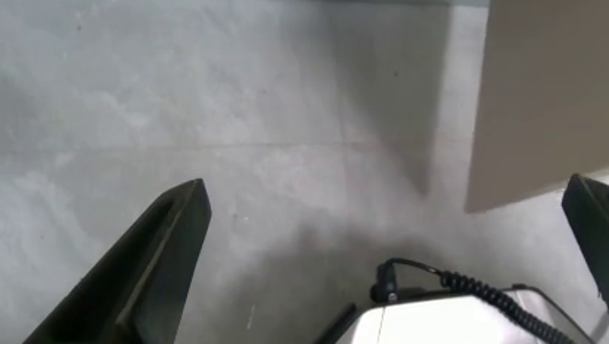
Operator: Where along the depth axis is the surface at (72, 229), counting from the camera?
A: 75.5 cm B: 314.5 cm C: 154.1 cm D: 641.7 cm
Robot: A: 75.5 cm
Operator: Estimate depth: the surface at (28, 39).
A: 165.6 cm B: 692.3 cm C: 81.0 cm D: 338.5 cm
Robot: C: 81.0 cm
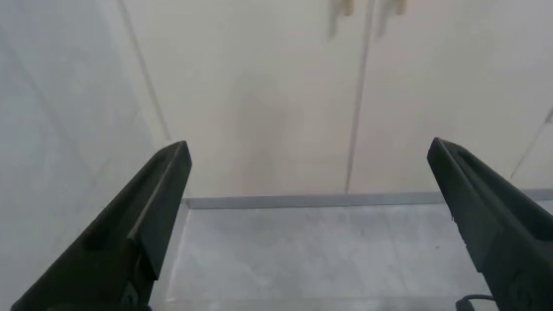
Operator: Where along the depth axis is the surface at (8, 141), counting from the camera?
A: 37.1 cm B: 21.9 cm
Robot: A: 37.1 cm
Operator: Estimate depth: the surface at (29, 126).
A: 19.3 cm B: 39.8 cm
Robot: B: 39.8 cm
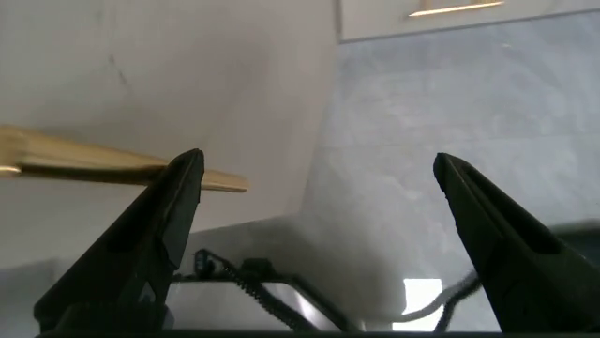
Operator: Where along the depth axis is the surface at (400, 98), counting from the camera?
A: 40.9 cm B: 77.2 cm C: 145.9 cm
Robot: B: 77.2 cm
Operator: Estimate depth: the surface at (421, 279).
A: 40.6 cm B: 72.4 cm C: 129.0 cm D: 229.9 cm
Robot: B: 72.4 cm
